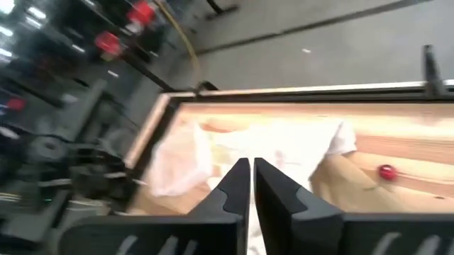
- teleop check: sideways distance from claw to the small red berry near (386, 171), in centimetres? Just the number. Use signs: + is right.
= +21.8
- Report the depth value at the small red berry near (386, 171). (Unit: centimetres) Just the number.
= 33.6
- camera view, up or down, to get the fingers pointed at the small red berry near (386, 171)
= down
